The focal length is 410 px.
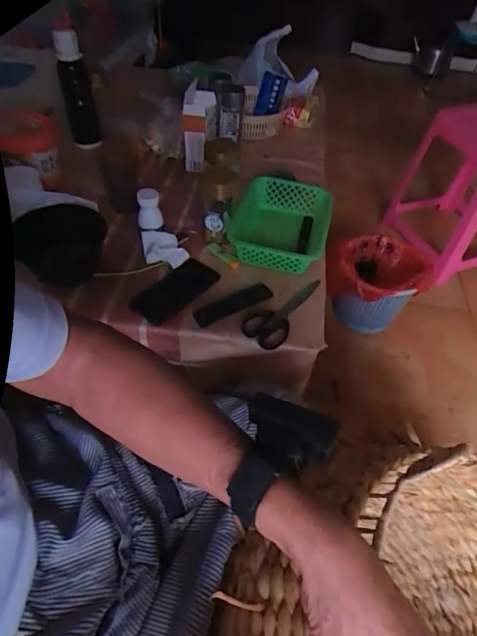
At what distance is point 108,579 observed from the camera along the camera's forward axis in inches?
15.82

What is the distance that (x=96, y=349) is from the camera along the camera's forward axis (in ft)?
1.133

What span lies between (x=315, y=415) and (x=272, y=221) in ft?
2.092

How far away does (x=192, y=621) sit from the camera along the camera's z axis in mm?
386

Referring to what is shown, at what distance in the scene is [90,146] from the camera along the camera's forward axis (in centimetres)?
106.6

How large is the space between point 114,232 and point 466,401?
979 millimetres

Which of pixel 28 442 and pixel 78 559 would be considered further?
pixel 28 442

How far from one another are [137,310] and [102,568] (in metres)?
0.401

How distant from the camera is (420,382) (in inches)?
45.76

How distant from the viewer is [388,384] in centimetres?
118.5

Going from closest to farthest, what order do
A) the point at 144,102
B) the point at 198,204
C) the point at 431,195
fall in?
the point at 198,204, the point at 144,102, the point at 431,195

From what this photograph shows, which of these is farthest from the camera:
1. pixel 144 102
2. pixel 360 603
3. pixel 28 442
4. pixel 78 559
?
pixel 144 102

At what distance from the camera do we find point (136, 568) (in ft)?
1.484

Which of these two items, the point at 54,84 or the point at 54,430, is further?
the point at 54,84

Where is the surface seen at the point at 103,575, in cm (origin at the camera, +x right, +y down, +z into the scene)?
(-13.1, 25.0, 40.1)

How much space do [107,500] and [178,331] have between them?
0.312m

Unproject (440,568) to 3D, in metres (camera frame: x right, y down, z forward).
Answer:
(0.338, 0.419, 0.693)

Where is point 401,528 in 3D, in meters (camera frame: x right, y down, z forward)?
(0.282, 0.363, 0.715)

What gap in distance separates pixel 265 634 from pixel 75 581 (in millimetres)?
181

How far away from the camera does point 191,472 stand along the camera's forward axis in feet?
1.048

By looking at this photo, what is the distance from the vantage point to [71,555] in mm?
396

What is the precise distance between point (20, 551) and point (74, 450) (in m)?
0.148

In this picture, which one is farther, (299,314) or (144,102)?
(144,102)
